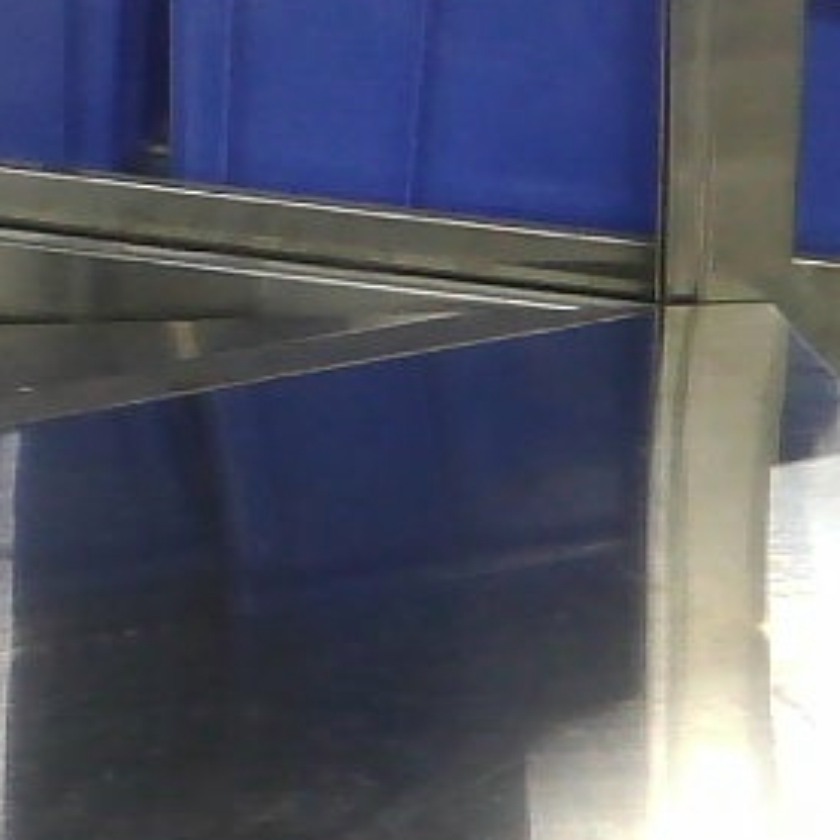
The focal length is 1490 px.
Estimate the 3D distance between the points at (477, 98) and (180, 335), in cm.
20.5
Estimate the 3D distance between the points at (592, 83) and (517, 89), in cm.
4.1
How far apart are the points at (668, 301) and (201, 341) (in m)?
0.243
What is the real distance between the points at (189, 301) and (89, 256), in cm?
6.0
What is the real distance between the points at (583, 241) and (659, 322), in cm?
6.5
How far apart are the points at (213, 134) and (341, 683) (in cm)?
50.2
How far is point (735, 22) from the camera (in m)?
0.722
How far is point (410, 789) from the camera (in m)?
0.348
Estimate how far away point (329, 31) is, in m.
0.793
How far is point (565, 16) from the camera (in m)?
0.789
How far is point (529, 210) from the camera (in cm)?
82.7
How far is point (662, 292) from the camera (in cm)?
78.7
